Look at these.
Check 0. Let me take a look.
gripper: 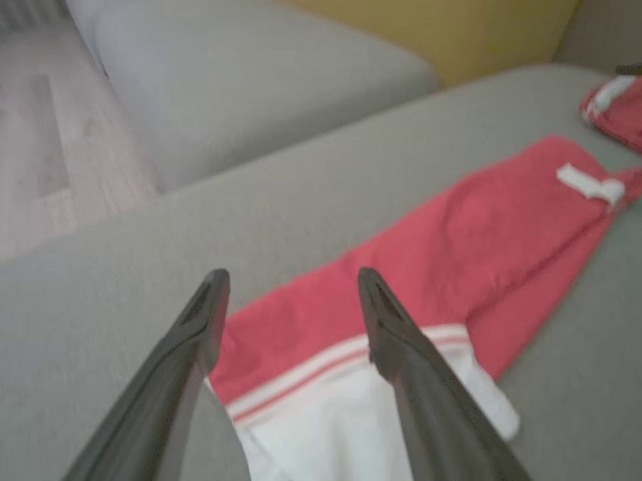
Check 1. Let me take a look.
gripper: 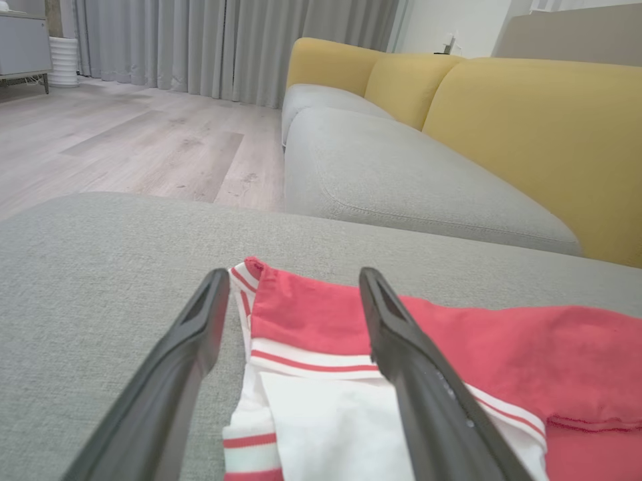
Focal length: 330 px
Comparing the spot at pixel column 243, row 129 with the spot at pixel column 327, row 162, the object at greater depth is the spot at pixel column 243, row 129.
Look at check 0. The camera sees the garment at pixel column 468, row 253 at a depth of 27 cm.
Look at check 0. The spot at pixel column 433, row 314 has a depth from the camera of 23 cm.
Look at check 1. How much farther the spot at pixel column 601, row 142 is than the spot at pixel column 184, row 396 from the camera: 67 cm.
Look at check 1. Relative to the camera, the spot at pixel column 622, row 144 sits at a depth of 69 cm.
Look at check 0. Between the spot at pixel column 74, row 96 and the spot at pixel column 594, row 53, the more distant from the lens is the spot at pixel column 74, row 96.
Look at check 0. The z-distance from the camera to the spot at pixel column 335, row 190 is 35 cm.
